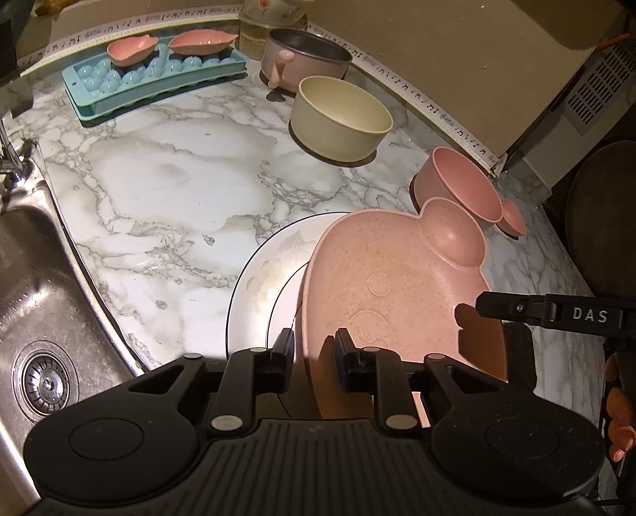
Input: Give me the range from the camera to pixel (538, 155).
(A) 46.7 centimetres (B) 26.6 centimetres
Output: A
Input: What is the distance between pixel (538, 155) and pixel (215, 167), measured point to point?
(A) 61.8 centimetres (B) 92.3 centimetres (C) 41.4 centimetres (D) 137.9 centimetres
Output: A
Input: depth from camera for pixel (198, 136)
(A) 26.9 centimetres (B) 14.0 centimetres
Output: A
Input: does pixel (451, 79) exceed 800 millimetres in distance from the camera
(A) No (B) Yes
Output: A
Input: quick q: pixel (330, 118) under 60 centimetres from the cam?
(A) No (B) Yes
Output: B
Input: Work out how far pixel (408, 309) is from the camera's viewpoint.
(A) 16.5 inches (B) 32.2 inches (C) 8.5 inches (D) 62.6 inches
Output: C
